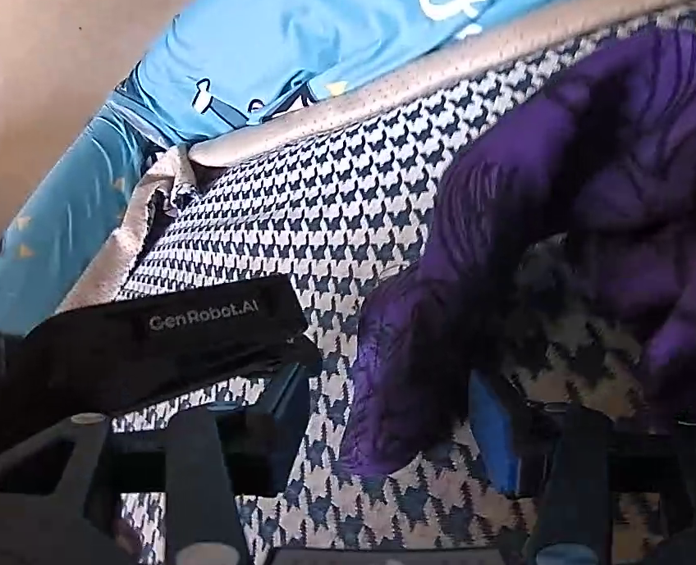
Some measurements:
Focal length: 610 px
Prompt: Range to the spot at pixel 132,265? No need to be exact.
Response: about 726 mm

Prompt: Range to the spot at pixel 279,197? No need to be exact.
Response: about 506 mm

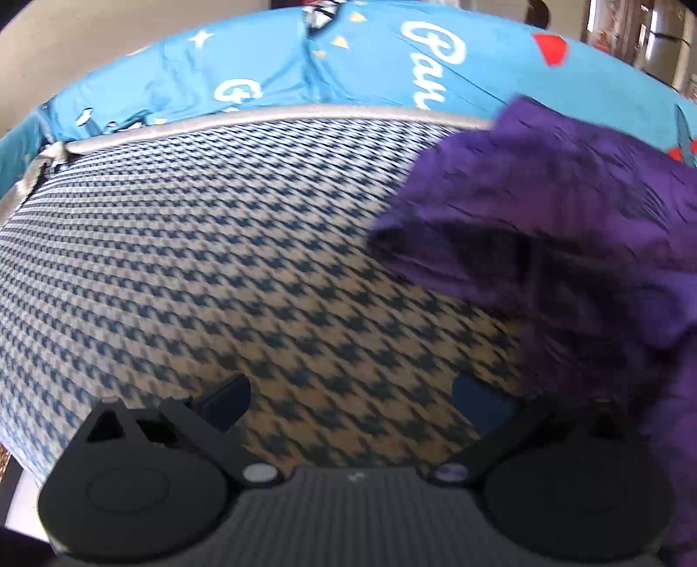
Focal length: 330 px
Prompt: Range to the spot at pixel 333,316? No need to be exact.
Response: about 218 mm

Prompt: Range to the spot at pixel 255,108? No need to be exact.
Response: about 411 mm

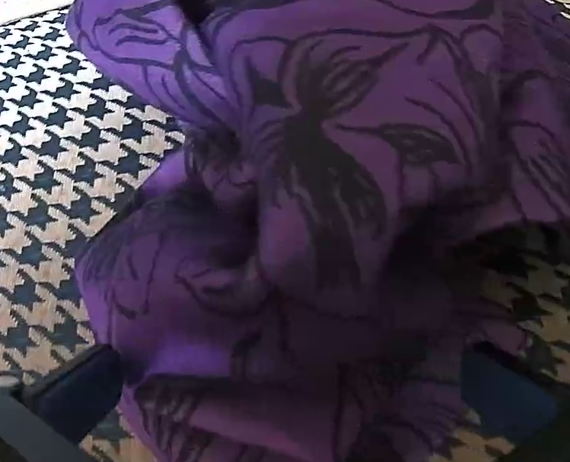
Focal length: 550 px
Prompt: Range to the spot at pixel 439,280? No need to be exact.
Response: about 156 mm

Prompt: Range to the spot at pixel 19,260? No need to be exact.
Response: about 243 mm

